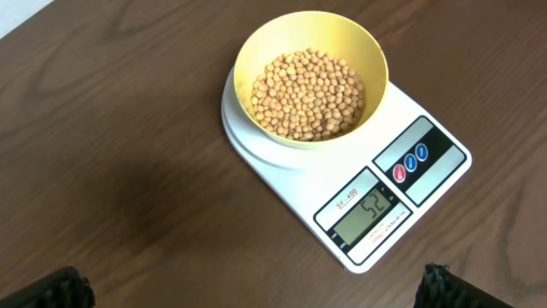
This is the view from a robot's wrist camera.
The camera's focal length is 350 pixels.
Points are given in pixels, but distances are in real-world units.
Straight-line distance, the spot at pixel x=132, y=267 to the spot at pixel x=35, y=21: 33.8 cm.
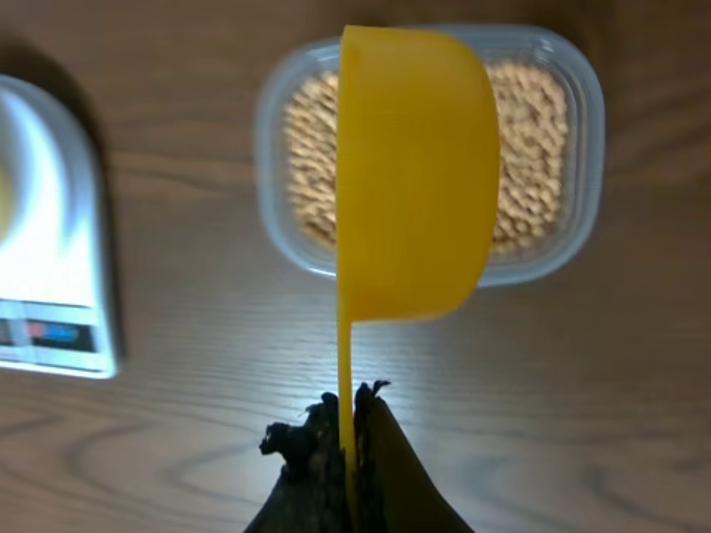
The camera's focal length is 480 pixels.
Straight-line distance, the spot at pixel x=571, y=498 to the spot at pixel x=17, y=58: 49.5 cm.
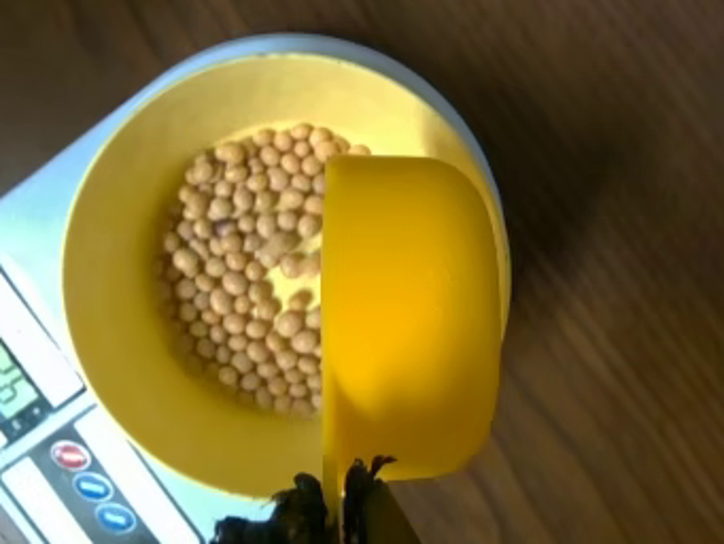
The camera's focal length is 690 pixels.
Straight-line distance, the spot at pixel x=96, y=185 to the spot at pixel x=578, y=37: 18.3 cm.
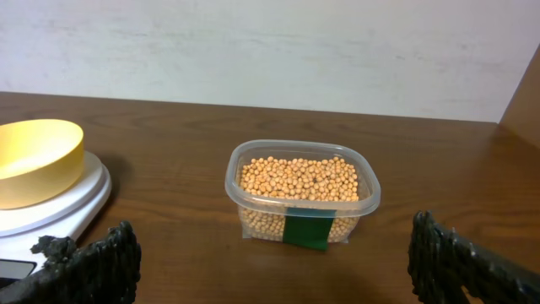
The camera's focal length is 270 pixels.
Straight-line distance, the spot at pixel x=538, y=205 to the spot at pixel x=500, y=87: 33.7 cm.
